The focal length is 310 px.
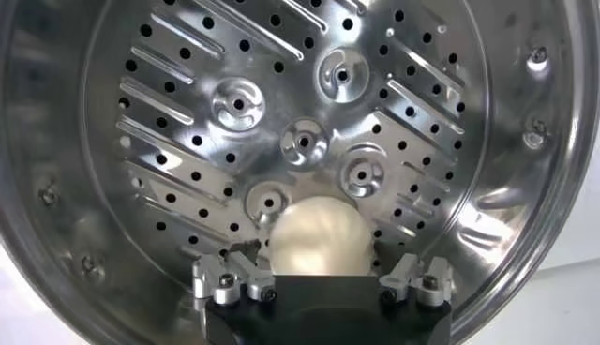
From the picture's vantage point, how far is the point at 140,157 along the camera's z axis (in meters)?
0.20

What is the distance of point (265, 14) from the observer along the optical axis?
19.0 centimetres

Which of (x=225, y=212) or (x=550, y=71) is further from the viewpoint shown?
(x=225, y=212)

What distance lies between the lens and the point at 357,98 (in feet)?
0.70

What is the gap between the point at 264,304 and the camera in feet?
0.47

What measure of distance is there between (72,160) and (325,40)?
0.17m

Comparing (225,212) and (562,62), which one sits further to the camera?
(225,212)

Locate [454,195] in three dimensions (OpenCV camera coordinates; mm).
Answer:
(117, 15, 239)

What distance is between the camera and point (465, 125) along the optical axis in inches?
8.89

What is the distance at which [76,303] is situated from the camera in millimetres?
158

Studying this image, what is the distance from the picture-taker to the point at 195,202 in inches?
8.71

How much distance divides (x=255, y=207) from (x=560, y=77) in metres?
0.20

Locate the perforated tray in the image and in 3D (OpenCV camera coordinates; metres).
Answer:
(187, 103), at (-0.075, -0.047, 0.200)

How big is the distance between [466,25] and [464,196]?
0.12 meters

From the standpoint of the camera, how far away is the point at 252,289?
0.14 metres

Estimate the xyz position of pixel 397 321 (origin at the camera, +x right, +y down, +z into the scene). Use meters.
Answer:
(0.040, 0.062, 0.132)

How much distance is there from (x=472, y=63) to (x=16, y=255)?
0.919ft

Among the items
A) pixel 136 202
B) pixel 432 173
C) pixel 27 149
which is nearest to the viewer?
pixel 27 149
